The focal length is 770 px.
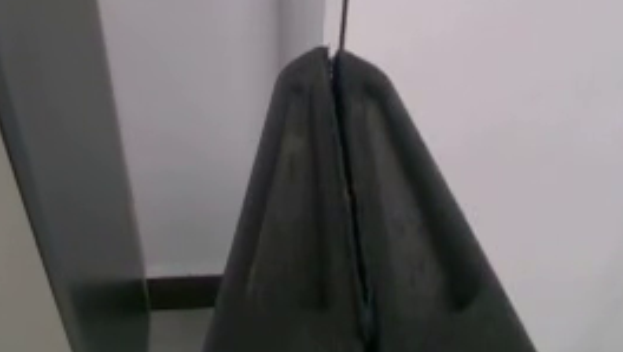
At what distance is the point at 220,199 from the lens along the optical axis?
39.21 inches

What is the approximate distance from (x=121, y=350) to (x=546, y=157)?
51.9cm

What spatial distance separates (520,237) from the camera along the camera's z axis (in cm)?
64.4

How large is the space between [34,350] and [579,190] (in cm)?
47.4

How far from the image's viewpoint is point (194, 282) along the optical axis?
111.0 centimetres

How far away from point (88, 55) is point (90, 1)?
0.193ft

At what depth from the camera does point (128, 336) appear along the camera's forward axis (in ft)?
3.03

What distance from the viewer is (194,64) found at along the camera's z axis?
831 mm

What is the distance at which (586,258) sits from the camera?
0.68 m

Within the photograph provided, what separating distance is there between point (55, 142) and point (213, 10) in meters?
0.27

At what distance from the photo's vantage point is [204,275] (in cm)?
110.6

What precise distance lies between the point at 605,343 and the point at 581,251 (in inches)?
7.07

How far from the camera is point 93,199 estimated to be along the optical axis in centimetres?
72.6

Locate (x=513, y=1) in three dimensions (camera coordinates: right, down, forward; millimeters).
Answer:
(124, -108, 474)

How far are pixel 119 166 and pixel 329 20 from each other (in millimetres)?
484

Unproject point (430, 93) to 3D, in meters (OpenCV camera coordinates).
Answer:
(0.080, -0.056, 0.521)

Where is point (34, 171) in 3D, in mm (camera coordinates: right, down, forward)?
(-189, -3, 517)

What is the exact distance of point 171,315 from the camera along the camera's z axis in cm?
112.9
